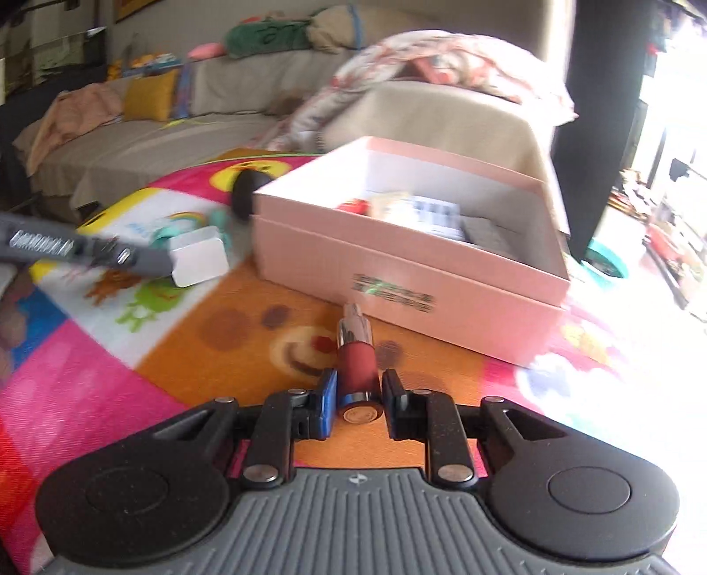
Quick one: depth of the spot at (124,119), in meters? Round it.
Roughly 1.25 meters

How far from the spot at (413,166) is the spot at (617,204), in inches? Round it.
Roughly 122 inches

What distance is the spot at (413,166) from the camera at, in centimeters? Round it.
Roughly 33 centimeters

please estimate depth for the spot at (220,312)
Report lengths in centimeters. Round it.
Roughly 21 centimeters

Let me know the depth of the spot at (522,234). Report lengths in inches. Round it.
Roughly 13 inches

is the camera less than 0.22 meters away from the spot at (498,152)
No

